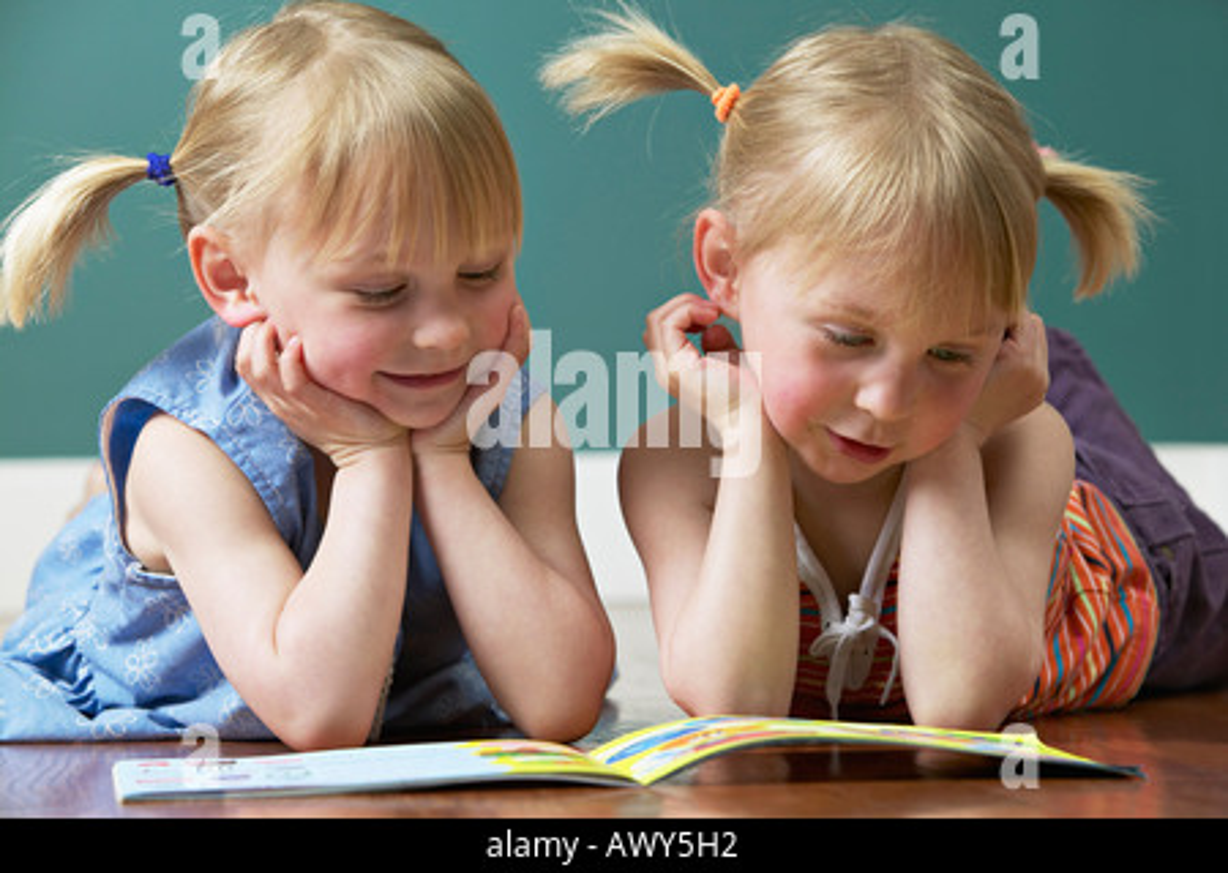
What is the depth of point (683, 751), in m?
1.294
